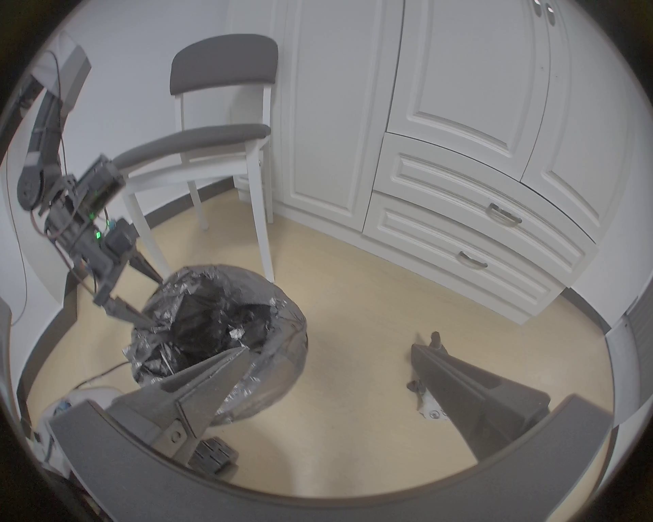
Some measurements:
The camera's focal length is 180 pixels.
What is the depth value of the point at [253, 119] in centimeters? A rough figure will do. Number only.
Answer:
59
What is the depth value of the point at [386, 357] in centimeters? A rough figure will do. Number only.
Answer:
41
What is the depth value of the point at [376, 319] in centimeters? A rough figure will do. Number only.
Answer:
50
